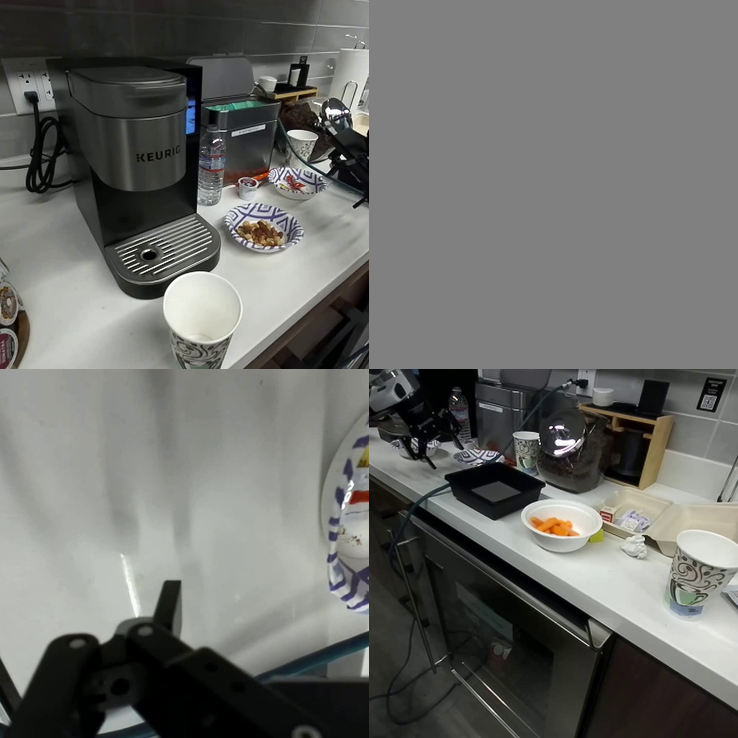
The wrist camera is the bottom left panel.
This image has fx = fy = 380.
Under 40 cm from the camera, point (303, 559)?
Yes.

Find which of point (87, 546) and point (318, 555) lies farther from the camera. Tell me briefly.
Point (318, 555).

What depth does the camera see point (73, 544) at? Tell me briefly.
Roughly 16.9 cm.

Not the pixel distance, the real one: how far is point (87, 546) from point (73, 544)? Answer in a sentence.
My estimate is 0.6 cm.

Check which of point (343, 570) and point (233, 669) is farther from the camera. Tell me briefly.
Looks like point (343, 570).

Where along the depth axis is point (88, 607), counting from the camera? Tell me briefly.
About 18.6 cm.

